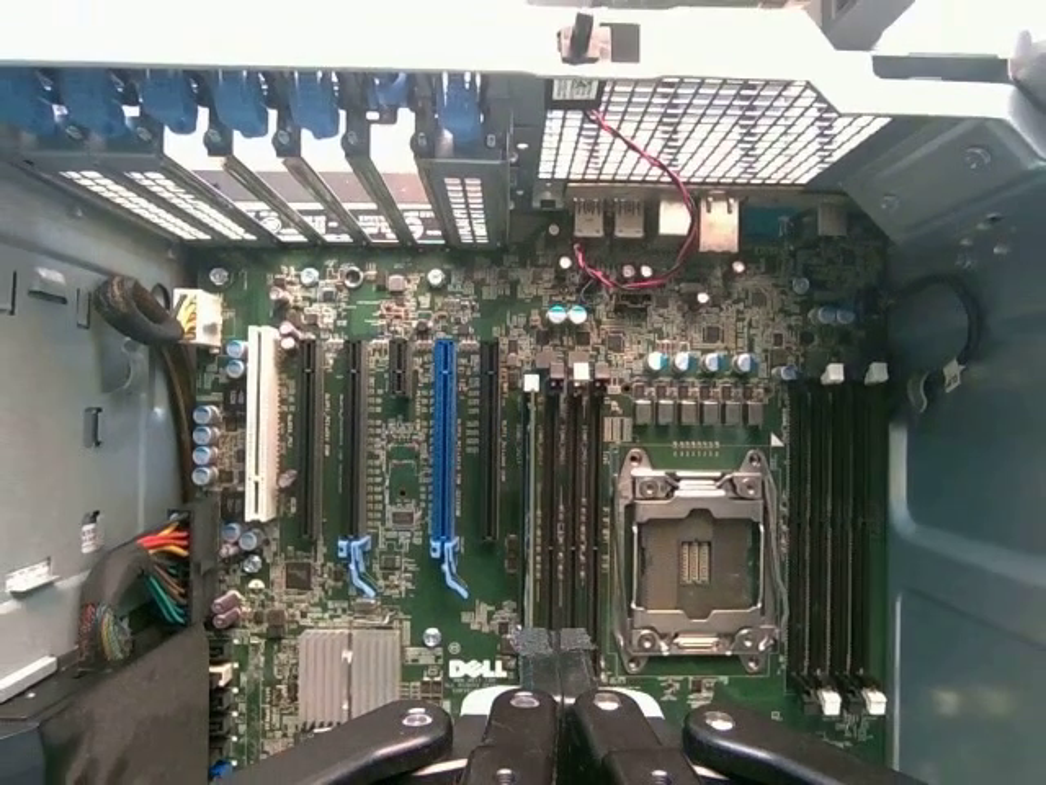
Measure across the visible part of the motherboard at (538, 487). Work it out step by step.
Physical size ≈ 31.8 cm
Edge pixels: (206, 489), (883, 486)
Size in pixels = √((883 − 206)² + (489 − 486)²) = 677 px
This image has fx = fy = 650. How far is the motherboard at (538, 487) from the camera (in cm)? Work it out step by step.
Distance = focal length × physical size ÷ size in pixels = 650 × 31.8 ÷ 677 = 30.5 cm
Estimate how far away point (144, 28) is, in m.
0.147
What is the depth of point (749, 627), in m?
0.296
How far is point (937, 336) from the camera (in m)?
0.271
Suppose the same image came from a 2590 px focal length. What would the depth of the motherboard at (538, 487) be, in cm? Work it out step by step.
Distance = focal length × physical size ÷ size in pixels = 2590 × 31.8 ÷ 677 = 121.7 cm
